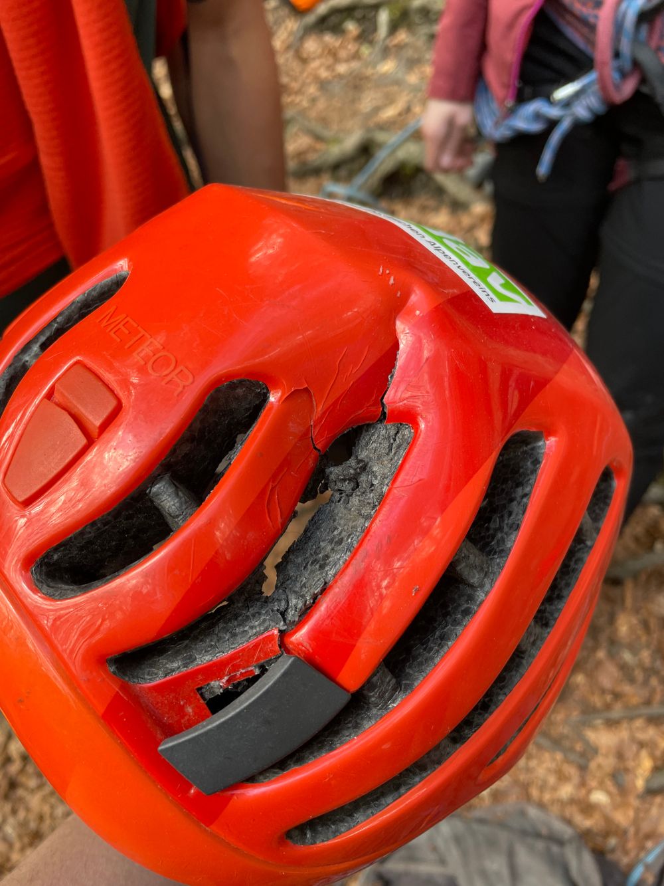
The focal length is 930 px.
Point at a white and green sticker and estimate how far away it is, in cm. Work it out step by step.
Position in the image: (469, 268)
Edge pixels: (358, 207), (544, 316)
Apparent size = √((544 - 358)² + (316 - 207)²) = 216 px
True size ≈ 8.3 cm
Distance = focal length × true size / apparent size = 930 × 8.3 / 216 = 35.7 cm
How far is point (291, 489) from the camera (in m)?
0.320
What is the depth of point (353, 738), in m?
0.328
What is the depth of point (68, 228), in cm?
40.9
